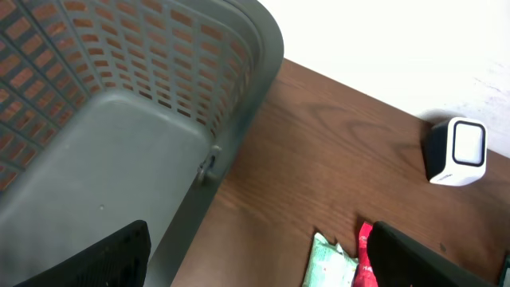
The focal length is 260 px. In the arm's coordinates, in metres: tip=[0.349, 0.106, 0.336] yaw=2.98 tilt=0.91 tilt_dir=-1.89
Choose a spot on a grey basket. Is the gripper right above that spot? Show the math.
Grey basket: at (137, 78)
Where the gripper would land: (209, 256)
Gap right in the image ≈ -0.140 m
Gap up in the image ≈ 0.259 m
Image right, in the arm's axes = (cos(yaw), sin(yaw)) = (cos(2.98), sin(2.98)) = (-0.987, 0.161)
Image up, in the arm's axes = (-sin(yaw), cos(yaw)) = (-0.161, -0.987)
Move = gap right × image right + gap up × image up = -0.140 × (-0.987, 0.161) + 0.259 × (-0.161, -0.987) = (0.096, -0.278) m
New position = tip + move = (0.349, 0.106) + (0.096, -0.278) = (0.445, -0.172) m
Length of the move = √(0.096² + (-0.278)²) = 0.294 m
Lined up (within 0.02 m)? 0.294 ≥ 0.02, so no
